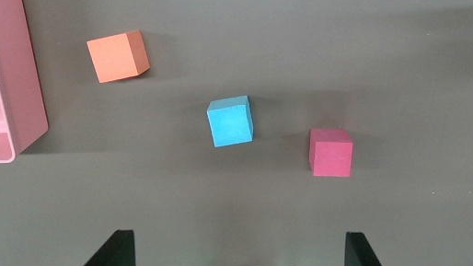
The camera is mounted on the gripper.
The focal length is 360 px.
Question: Please report the left/right offset of the blue block near 229,114 from the gripper.
Answer: Left by 0.042 meters

Question: How much further along its pointing direction must the tool tip go to reach the level of the small orange foam cube near 119,55?
Answer: 0.355 meters

Question: What's the forward offset of the blue block near 229,114 from the fingertips along the tool axis?
Answer: 0.374 meters

Question: How far away does the red block near 331,144 sit from the point where this was shot?
Answer: 0.550 meters

Question: Must the end effector translate rightward to align with the small orange foam cube near 119,55? True or false?
Answer: False

Question: how far left-right is the red block near 331,144 relative to the hand
Answer: Right by 0.114 meters

